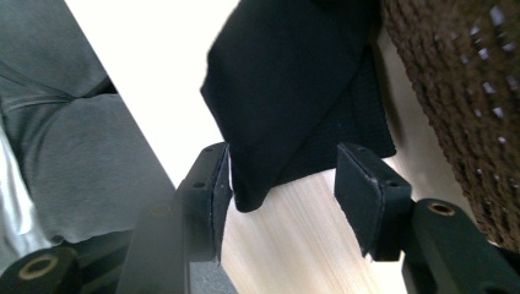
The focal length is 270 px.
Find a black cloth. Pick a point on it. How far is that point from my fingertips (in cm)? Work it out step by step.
Where the fingertips would meet: pixel (280, 162), depth ≈ 11.2 cm
Black cloth: pixel (291, 94), depth ≈ 18.0 cm
Forward = object depth - fingertip depth = 18.0 - 11.2 = 6.8 cm
Right of the fingertips ≈ 1.3 cm
Down from the fingertips ≈ -4.2 cm
Distance = √(forward² + right² + down²) = √(6.8² + 1.3² + (-4.2)²) = 8.1 cm
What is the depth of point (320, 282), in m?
0.21
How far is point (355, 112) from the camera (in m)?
0.18
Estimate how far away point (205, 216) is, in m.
0.07
